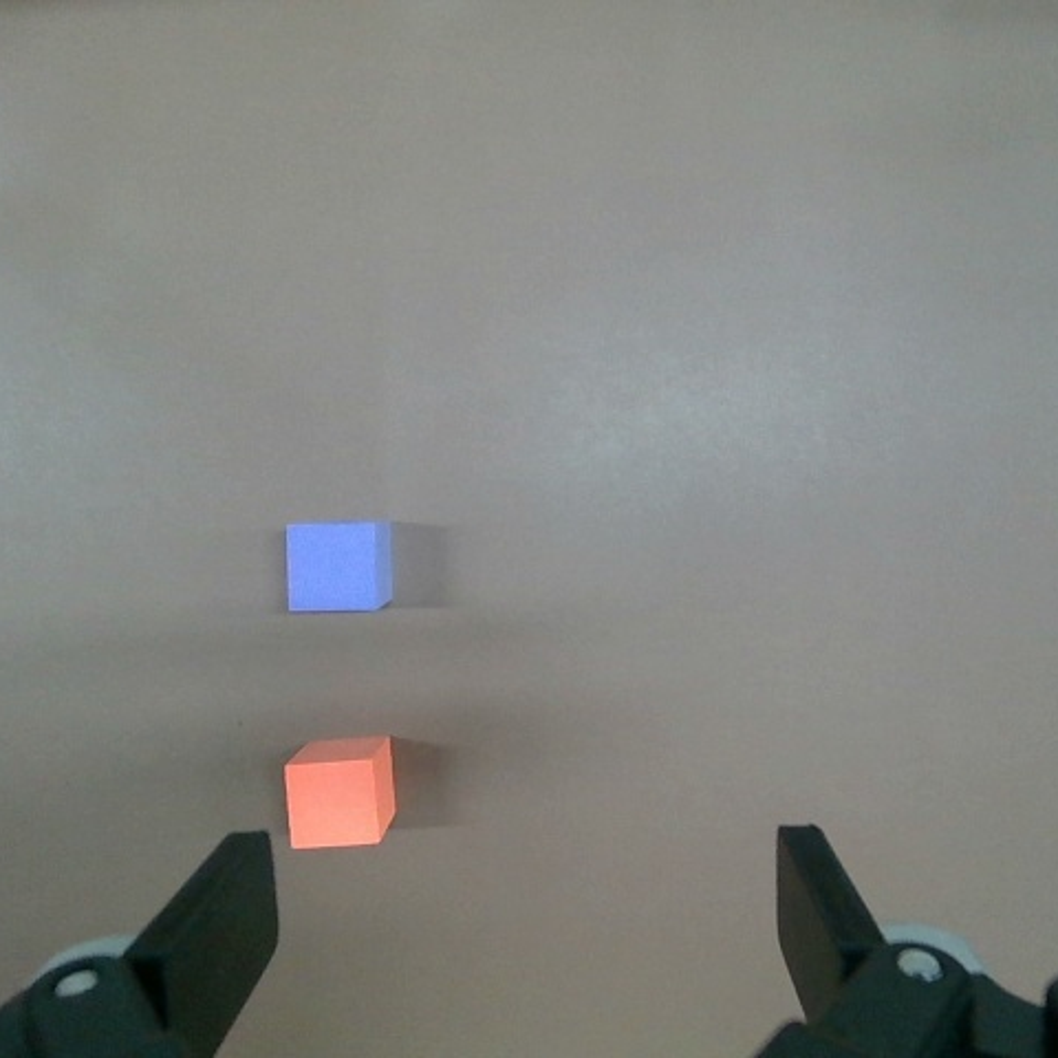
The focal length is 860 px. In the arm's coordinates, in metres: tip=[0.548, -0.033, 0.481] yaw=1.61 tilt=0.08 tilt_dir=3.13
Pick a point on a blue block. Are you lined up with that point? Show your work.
Blue block: at (340, 560)
Going straight down, the gripper lands at: (560, 588)
Offset right in the image ~ -0.149 m
Offset up in the image ~ 0.027 m
Image right, in the arm's axes = (cos(yaw), sin(yaw)) = (cos(1.61), sin(1.61)) = (-0.039, 0.999)
Image up, in the arm's axes = (-sin(yaw), cos(yaw)) = (-0.999, -0.039)
Move = offset right * image right + offset up * image up = -0.149 * (-0.039, 0.999) + 0.027 * (-0.999, -0.039) = (-0.021, -0.150) m
New position = tip + move = (0.548, -0.033) + (-0.021, -0.150) = (0.527, -0.183) m
Length of the move = sqrt((-0.021)**2 + (-0.150)**2) = 0.151 m
Lined up (within 0.02 m)? 0.151 >= 0.02, so no
